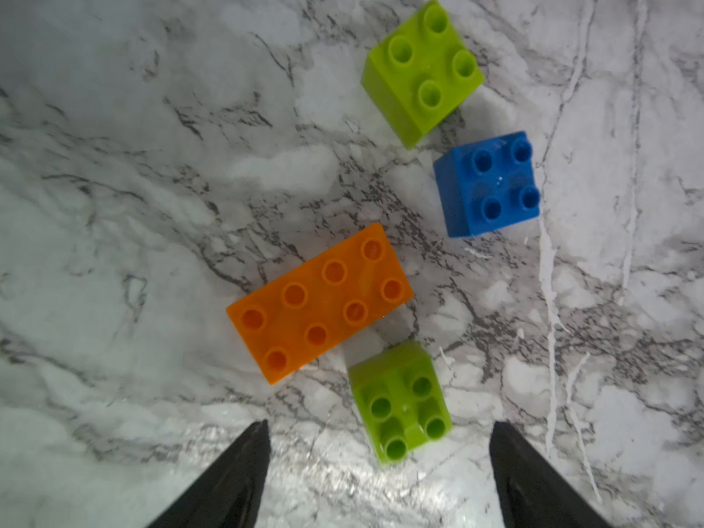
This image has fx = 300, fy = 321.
(1) Range to the orange brick at pixel (318,302), in cm? Digits only.
Solution: 10.7
(2) Range to the blue brick at pixel (488,183), in cm? Digits only.
Solution: 10.7
(3) Range to the lime brick at pixel (401,401), in cm? Digits only.
Solution: 10.6
(4) Range to pixel (220,478), in cm? Digits only.
Solution: 7.0
(5) Range to pixel (408,262), in cm? Digits only.
Solution: 12.2
